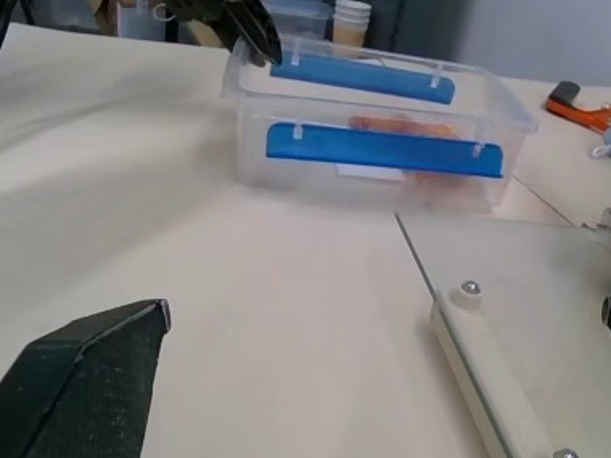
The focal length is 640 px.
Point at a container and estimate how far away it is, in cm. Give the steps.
Location: (341, 124)
Edge pixels: (238, 105), (517, 153)
Size in pixels = √((517 − 238)² + (153 − 105)²) = 283 px
Actual size ≈ 18.2 cm
Depth = focal length × actual size / size in pixels = 640 × 18.2 / 283 = 41.2 cm
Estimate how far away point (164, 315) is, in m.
0.10
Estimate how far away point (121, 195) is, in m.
0.39
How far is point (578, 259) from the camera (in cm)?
41.2
